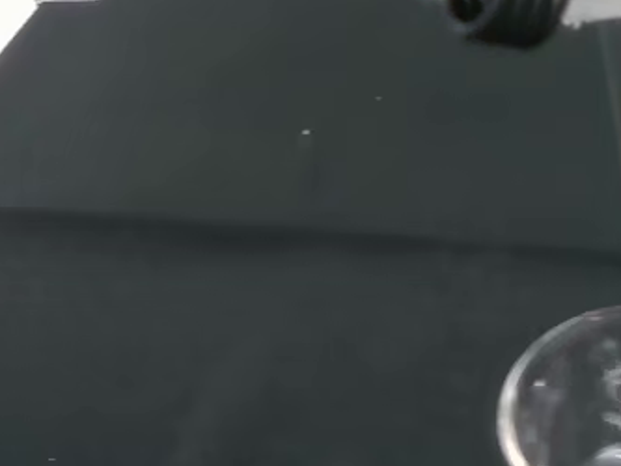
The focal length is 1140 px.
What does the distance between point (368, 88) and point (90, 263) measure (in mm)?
159

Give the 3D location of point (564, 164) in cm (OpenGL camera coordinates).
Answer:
(11.0, 3.0, -48.8)

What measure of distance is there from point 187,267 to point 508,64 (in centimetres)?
18.2

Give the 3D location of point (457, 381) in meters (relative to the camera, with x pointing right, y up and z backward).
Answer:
(0.055, -0.056, -0.422)

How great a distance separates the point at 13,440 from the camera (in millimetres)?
468

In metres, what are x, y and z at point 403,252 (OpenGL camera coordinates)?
(0.039, -0.008, -0.479)

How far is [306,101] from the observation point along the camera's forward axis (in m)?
0.573

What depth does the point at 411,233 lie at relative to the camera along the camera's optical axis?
0.486 meters

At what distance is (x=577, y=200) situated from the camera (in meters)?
0.471

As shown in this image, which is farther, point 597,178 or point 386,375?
point 597,178

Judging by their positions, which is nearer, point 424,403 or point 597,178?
point 424,403

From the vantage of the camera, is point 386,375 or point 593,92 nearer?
point 386,375

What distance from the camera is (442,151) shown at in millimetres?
518

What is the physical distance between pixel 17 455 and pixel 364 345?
5.67 inches

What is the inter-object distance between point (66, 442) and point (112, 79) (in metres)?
0.244

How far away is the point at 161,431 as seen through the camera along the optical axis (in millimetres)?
448

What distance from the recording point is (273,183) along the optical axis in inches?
21.12

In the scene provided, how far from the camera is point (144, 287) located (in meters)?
0.510

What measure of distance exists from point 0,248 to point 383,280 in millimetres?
198

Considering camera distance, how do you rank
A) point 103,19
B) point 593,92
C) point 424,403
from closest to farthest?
point 424,403 → point 593,92 → point 103,19

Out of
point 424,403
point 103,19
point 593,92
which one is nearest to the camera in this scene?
point 424,403

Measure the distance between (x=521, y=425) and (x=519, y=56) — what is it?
0.297 metres

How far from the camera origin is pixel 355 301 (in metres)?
0.467
